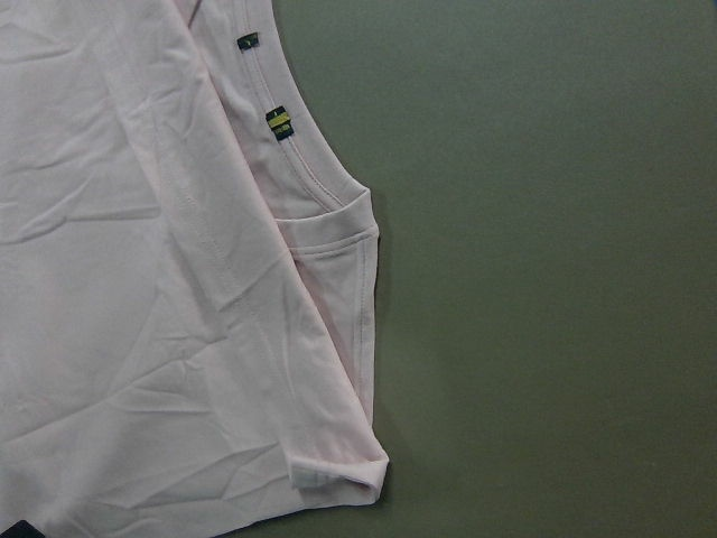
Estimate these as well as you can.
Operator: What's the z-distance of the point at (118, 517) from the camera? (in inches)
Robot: Looks like 12.8 inches.
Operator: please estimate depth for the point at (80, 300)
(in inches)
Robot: It's roughly 13.0 inches from the lens.
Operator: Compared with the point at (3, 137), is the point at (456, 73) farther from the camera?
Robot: no
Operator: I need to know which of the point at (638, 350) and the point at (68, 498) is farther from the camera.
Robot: The point at (68, 498) is more distant.
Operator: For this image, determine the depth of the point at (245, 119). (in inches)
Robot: Estimated at 11.7 inches.
